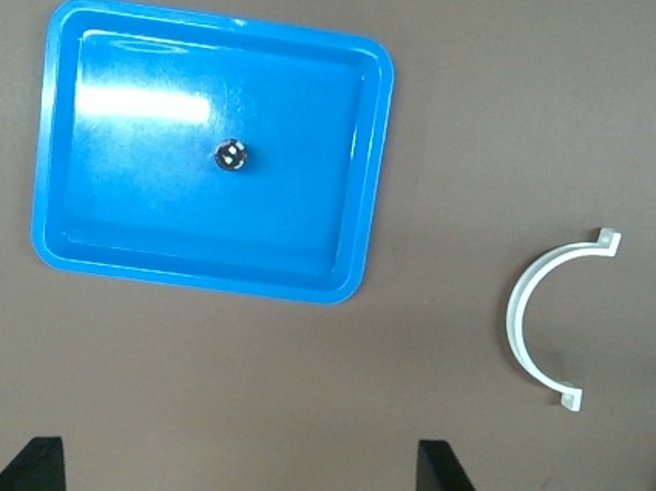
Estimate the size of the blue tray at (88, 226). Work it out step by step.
Actual size ≈ 33.4 cm
Edges: (38, 128), (380, 174)
Size in the image = √((380 − 38)² + (174 − 128)²) = 345 px
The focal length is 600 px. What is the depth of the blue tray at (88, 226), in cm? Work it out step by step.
Depth = focal length × actual size ÷ size in the image = 600 × 33.4 ÷ 345 = 58.1 cm
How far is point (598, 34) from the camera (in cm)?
60.5
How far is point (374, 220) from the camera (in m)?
0.62
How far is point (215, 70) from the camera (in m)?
0.60
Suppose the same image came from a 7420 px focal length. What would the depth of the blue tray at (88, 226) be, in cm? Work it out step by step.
Depth = focal length × actual size ÷ size in the image = 7420 × 33.4 ÷ 345 = 718.3 cm
